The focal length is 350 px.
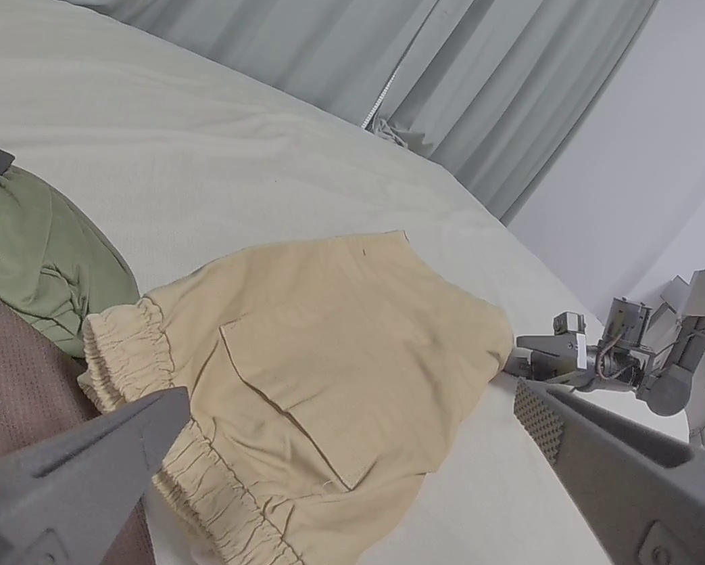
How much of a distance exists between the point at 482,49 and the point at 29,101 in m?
1.51

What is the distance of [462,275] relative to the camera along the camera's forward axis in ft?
2.04

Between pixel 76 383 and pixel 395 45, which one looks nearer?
pixel 76 383

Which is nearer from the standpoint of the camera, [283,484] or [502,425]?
[283,484]

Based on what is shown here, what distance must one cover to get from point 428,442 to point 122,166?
371 millimetres

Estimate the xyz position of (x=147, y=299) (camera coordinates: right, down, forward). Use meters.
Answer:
(-0.092, 0.010, 0.146)

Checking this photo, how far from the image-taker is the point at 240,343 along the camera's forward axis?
8.47 inches

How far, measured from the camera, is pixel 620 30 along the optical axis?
1.37 meters

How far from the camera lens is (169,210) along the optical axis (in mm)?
306

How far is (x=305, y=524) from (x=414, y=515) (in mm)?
114

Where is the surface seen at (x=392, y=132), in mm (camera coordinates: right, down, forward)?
(173, -632, 1392)

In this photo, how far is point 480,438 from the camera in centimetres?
32.7

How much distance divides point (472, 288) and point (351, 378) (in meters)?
0.41

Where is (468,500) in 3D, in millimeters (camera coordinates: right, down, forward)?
(94, 181, 264)

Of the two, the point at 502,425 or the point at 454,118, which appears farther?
the point at 454,118

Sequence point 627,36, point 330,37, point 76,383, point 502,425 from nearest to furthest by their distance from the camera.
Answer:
point 76,383, point 502,425, point 330,37, point 627,36

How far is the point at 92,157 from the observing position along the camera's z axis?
0.28m

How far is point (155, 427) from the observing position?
82mm

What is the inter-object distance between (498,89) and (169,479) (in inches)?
71.20

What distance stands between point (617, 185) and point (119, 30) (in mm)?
2448

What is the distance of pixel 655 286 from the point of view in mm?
1805

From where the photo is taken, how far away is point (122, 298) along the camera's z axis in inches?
7.56

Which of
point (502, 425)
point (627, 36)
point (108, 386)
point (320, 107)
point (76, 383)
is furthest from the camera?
point (627, 36)
